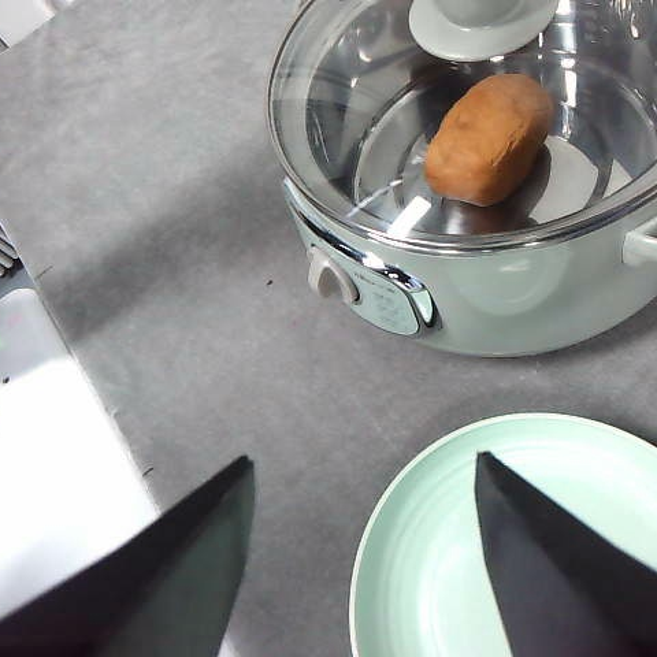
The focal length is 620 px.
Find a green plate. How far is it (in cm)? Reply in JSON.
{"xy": [422, 596], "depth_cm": 34.0}
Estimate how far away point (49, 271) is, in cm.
53.0
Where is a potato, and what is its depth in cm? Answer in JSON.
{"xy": [485, 144], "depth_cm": 34.7}
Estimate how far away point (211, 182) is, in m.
0.528
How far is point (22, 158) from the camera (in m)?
0.610
